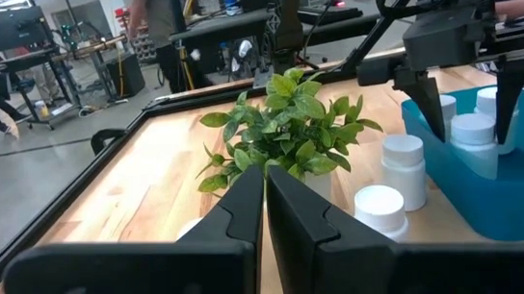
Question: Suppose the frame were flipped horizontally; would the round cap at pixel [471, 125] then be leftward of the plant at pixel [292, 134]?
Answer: Yes.

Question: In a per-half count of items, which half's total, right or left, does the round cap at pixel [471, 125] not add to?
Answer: Left.

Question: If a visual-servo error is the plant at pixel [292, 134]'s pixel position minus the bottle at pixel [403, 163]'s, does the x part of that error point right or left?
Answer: Left.

